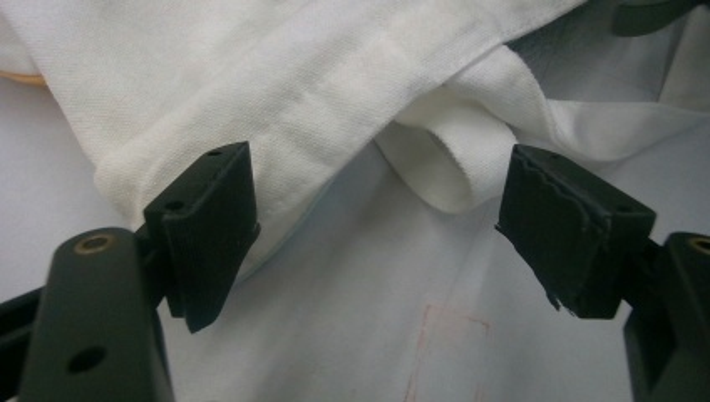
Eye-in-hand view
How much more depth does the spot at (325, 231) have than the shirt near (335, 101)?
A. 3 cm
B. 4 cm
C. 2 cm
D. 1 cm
B. 4 cm
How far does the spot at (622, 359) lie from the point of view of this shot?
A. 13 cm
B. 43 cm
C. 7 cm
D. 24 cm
A. 13 cm
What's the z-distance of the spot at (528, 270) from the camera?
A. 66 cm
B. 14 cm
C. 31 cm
B. 14 cm
